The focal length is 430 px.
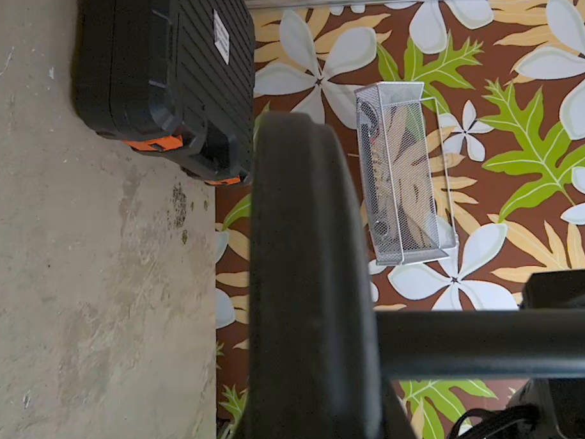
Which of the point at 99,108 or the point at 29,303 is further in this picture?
the point at 99,108

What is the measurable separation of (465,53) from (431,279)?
15.56 inches

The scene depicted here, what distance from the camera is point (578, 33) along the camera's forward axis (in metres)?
0.718

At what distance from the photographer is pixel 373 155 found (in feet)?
2.330

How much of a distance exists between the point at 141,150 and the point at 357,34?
0.510 metres

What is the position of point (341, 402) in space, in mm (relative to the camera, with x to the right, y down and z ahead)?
(7, 24, 64)

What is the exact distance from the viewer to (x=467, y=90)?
75.1 cm

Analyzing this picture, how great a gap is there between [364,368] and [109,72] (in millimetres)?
356

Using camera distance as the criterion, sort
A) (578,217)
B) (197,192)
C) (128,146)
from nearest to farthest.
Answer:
(128,146) < (197,192) < (578,217)

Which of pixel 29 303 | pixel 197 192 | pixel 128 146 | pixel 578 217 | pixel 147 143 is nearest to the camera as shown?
pixel 29 303

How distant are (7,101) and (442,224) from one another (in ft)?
2.134

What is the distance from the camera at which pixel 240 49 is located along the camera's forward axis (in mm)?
626

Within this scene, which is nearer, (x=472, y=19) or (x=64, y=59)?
(x=64, y=59)

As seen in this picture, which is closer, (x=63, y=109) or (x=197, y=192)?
(x=63, y=109)

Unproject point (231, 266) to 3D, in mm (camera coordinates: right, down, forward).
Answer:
(-110, 77, 837)

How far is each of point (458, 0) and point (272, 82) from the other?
0.386 m

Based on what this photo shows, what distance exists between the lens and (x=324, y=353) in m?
0.065

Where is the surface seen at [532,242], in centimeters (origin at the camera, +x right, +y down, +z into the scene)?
(42.4, 3.6, 73.4)

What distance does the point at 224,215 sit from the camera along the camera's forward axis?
0.834m

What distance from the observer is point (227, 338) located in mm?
839

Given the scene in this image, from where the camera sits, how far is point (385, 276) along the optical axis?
2.566 ft

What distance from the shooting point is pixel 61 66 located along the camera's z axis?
356 millimetres
